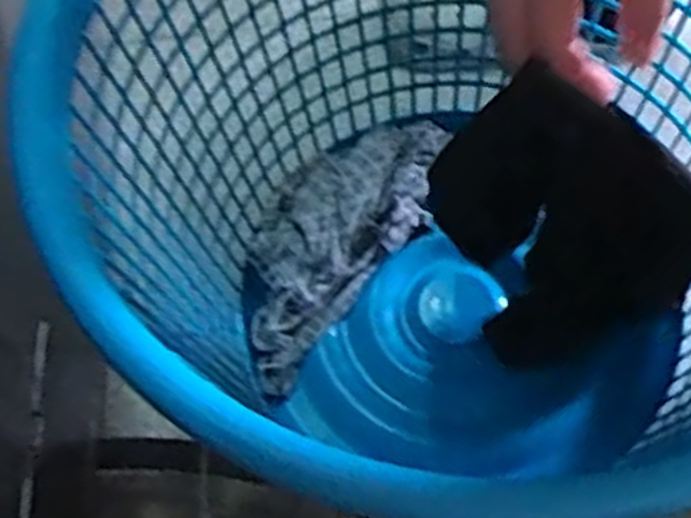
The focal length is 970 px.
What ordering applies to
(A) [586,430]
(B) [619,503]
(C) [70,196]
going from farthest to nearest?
(A) [586,430], (C) [70,196], (B) [619,503]

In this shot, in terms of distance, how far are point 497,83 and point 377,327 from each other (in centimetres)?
22.0

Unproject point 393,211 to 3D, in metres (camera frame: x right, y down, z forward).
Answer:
(0.037, -0.036, 0.742)

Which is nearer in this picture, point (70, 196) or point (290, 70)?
point (70, 196)

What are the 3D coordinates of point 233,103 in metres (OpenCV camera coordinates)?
(-0.078, -0.108, 0.674)

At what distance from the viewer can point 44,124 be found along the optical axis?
1.509ft

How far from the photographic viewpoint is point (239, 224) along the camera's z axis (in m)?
0.728

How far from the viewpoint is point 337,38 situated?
0.712m

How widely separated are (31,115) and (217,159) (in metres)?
0.230

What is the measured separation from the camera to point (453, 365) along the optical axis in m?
0.733

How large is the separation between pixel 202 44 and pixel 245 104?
2.95 inches

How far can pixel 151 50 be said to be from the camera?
1.892ft

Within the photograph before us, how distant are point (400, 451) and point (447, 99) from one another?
287 mm

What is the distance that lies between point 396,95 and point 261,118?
0.129m

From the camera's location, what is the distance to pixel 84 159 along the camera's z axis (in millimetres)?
496

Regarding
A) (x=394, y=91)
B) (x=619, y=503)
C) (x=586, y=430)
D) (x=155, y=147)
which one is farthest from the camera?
(x=394, y=91)

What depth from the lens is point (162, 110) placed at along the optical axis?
0.601m

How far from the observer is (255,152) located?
0.721 metres

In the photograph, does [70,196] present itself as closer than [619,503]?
No

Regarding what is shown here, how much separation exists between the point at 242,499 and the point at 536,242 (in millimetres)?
272

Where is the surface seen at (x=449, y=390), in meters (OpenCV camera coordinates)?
(0.078, 0.099, 0.725)

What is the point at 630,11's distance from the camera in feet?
1.453

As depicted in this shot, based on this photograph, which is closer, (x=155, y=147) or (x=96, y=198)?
(x=96, y=198)
